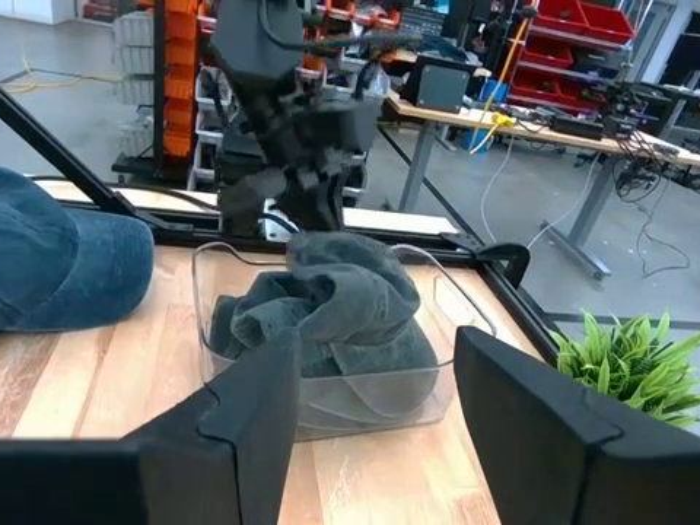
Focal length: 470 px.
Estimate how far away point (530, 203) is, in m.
3.548
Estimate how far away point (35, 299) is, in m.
0.437
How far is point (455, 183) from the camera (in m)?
3.634
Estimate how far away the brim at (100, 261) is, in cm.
50.7
